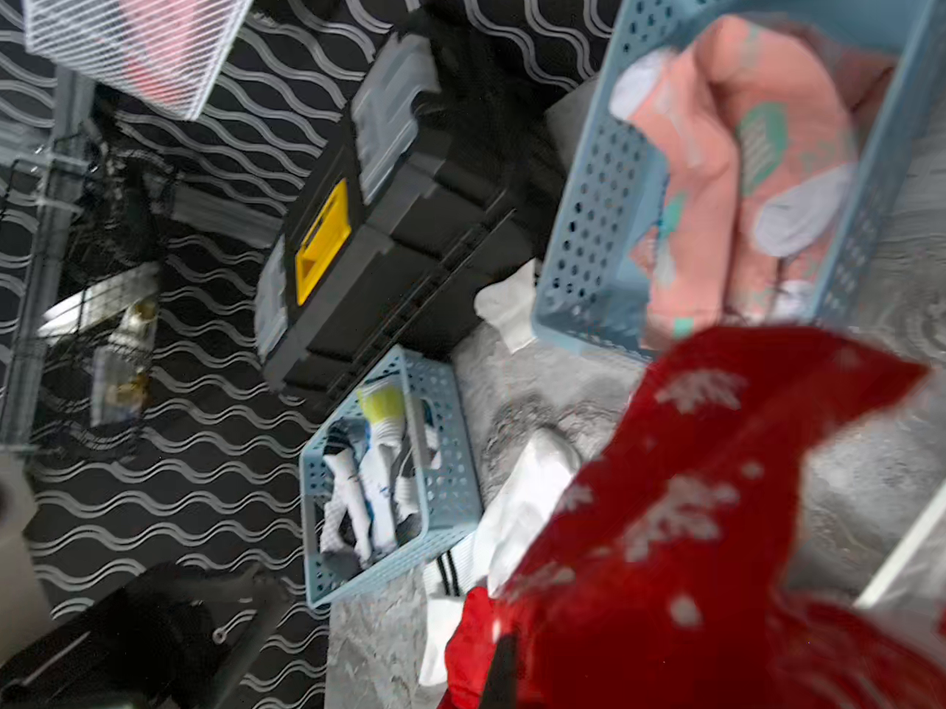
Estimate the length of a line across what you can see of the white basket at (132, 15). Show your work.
Actual span ≈ 14.8 cm
Opposite edges: (25, 34), (236, 34)
Span in pixels = 236 - 25 = 211 px
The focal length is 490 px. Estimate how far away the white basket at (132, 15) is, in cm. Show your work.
Distance = focal length × actual span / span in pixels = 490 × 14.8 / 211 = 34.4 cm
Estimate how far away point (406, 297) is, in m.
0.502
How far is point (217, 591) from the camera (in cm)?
23.1
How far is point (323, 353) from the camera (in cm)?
55.5
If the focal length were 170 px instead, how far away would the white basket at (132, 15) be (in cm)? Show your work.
Distance = focal length × actual span / span in pixels = 170 × 14.8 / 211 = 11.9 cm
